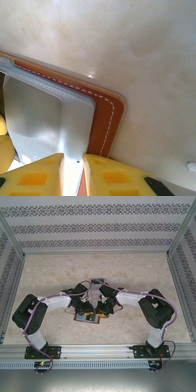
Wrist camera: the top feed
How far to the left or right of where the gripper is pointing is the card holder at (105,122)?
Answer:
Right: 1.3 cm.
